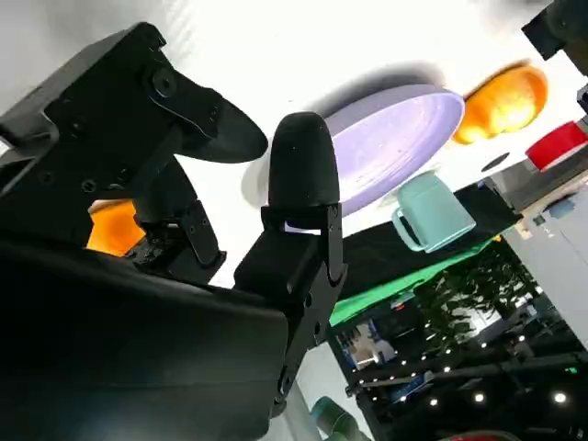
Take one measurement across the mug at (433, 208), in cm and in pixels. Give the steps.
True span ≈ 9.4 cm
Opposite edges: (399, 236), (453, 194)
Span in pixels = √((453 − 399)² + (236 − 194)²) = 68 px
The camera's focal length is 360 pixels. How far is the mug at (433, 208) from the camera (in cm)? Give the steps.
Depth = focal length × true span ÷ span in pixels = 360 × 9.4 ÷ 68 = 49.8 cm
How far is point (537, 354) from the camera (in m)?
3.999
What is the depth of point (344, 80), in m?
0.228
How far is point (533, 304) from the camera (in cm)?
397.0
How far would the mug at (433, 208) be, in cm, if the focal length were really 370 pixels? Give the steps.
Depth = focal length × true span ÷ span in pixels = 370 × 9.4 ÷ 68 = 51.1 cm
